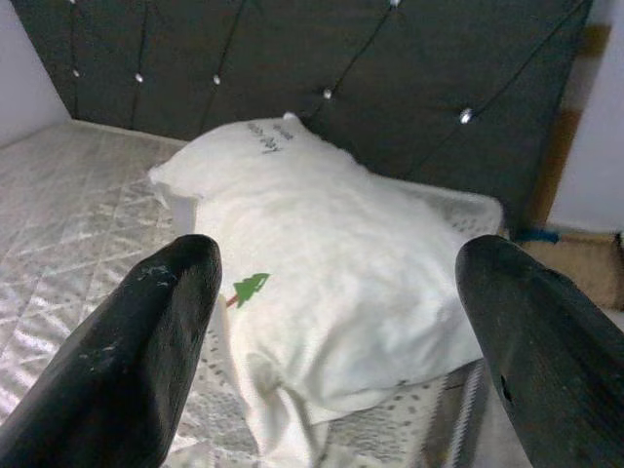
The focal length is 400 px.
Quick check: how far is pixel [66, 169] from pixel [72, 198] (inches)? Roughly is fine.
Roughly 6 in in a straight line.
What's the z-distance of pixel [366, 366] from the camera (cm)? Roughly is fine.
Pixel [366, 366] sits about 42 cm away.
